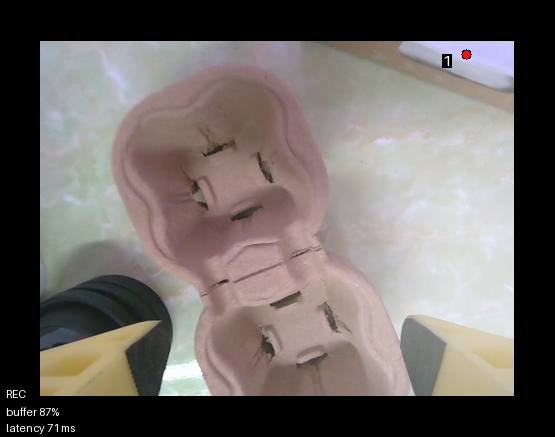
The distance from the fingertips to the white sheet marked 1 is 19.8 cm.
